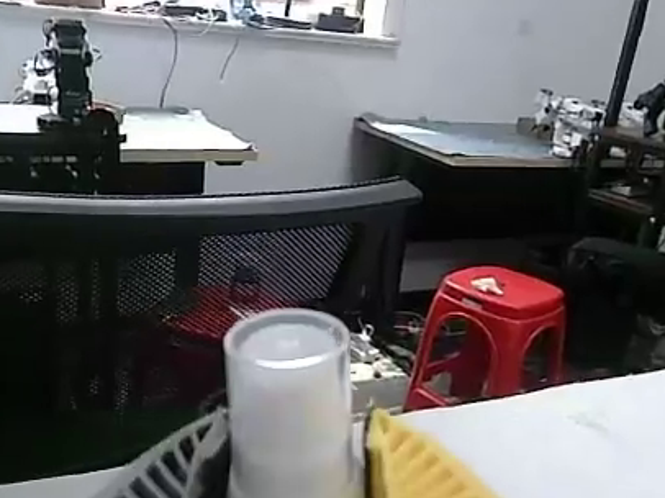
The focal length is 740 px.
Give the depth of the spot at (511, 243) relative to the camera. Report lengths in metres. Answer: 2.01
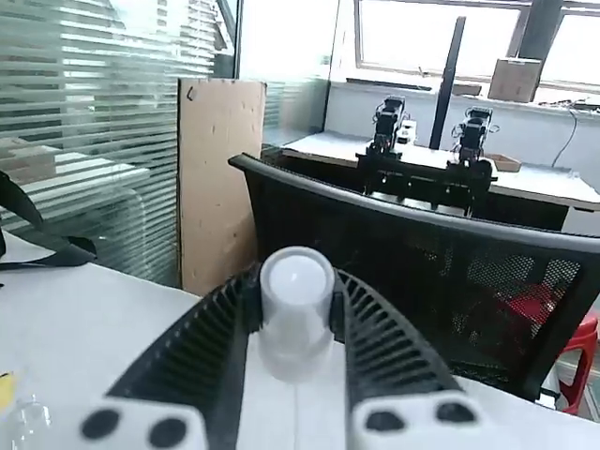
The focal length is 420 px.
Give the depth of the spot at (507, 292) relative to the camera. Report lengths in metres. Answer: 0.55
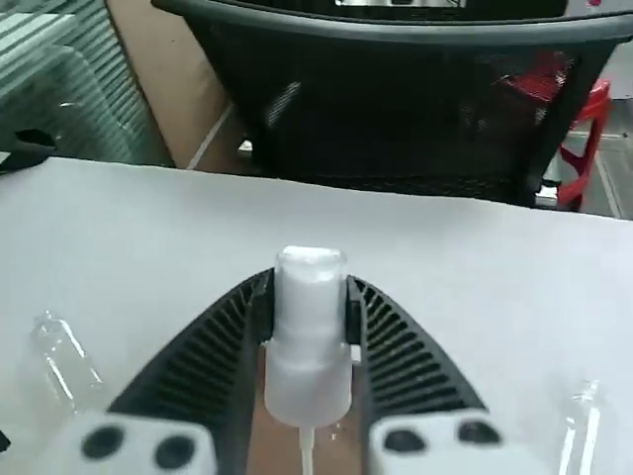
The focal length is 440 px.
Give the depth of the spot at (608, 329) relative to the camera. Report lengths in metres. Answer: 0.41
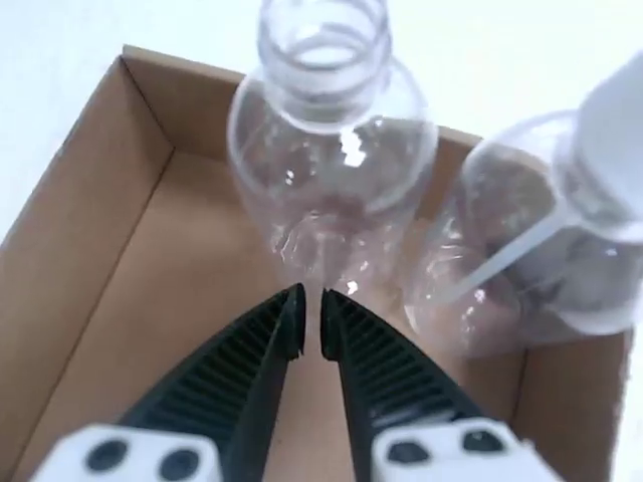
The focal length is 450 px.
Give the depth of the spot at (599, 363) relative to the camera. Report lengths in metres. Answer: 0.12
